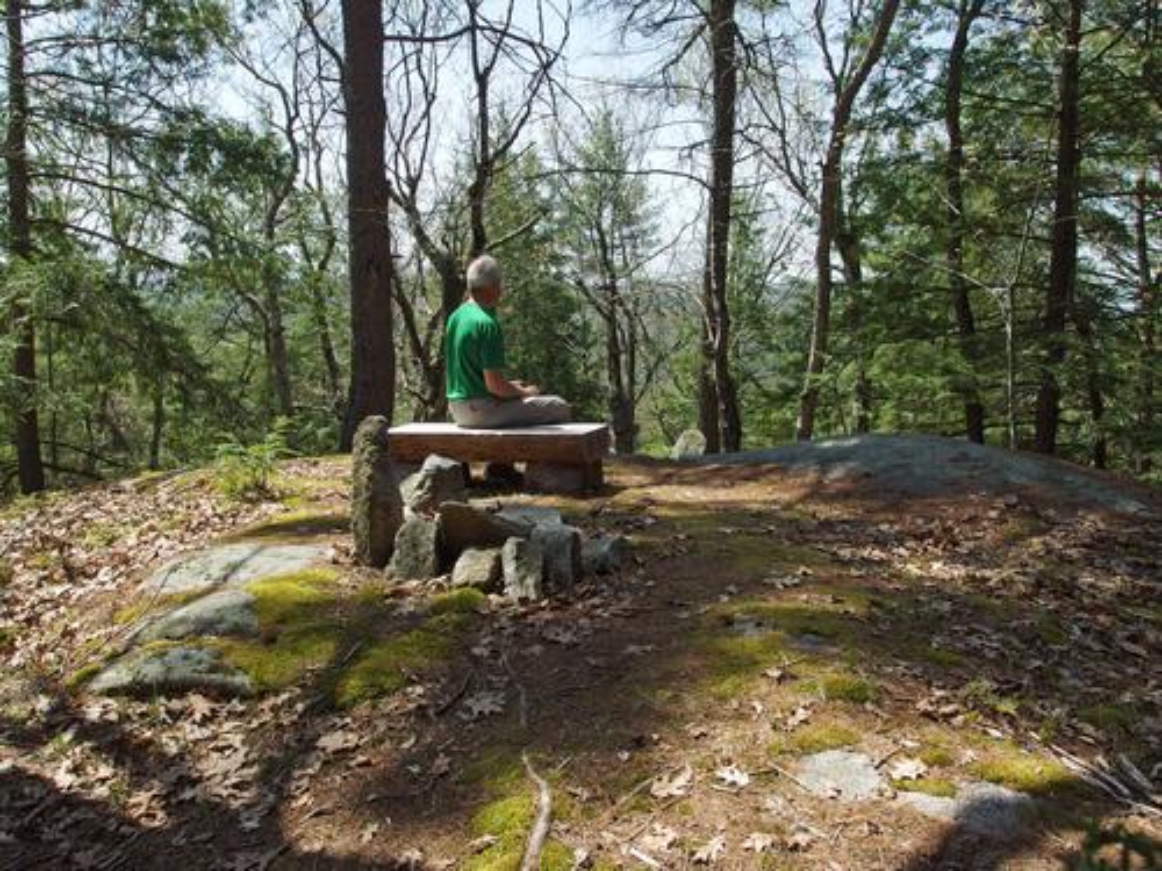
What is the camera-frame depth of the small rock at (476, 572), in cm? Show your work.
Edge pixels: (451, 570), (501, 570)
Actual size across the line of sight ≈ 32.7 cm
Size in pixels = 501 - 451 = 50 px
Focal length ≈ 810 px
Distance from the camera = focal length · actual size / size in pixels = 810 · 32.7 / 50 = 529.7 cm
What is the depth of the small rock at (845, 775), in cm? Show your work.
Edge pixels: (796, 771), (885, 783)
Actual size across the line of sight ≈ 35.7 cm
Size in pixels = √((885 - 796)² + (783 - 771)²) = 90 px
Distance from the camera = focal length · actual size / size in pixels = 810 · 35.7 / 90 = 321.3 cm
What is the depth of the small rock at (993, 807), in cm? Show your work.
Edge pixels: (955, 798), (1033, 815)
Actual size across the line of sight ≈ 29.4 cm
Size in pixels = √((1033 - 955)² + (815 - 798)²) = 80 px
Distance from the camera = focal length · actual size / size in pixels = 810 · 29.4 / 80 = 297.7 cm
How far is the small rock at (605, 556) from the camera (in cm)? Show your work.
Edge pixels: (581, 553), (629, 553)
Actual size across the line of sight ≈ 33.0 cm
Size in pixels = 629 - 581 = 48 px
Distance from the camera = focal length · actual size / size in pixels = 810 · 33.0 / 48 = 556.9 cm
